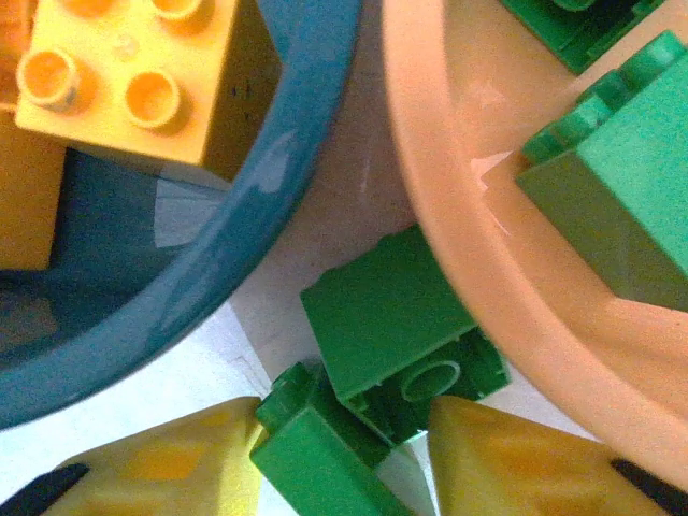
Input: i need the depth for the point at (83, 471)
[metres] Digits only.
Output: 0.062
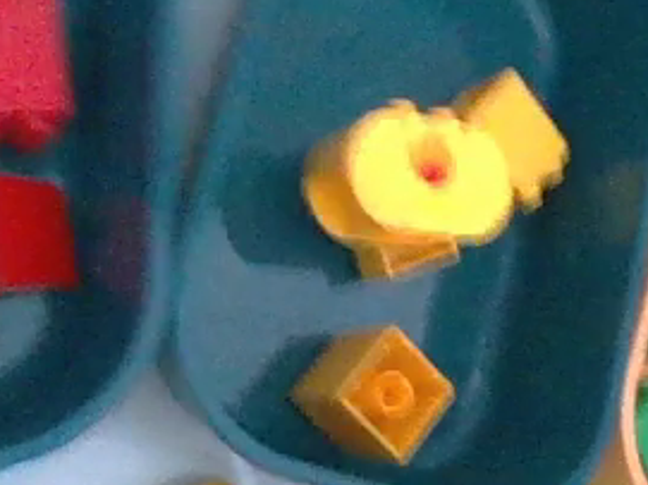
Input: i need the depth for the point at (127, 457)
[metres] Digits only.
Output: 0.307
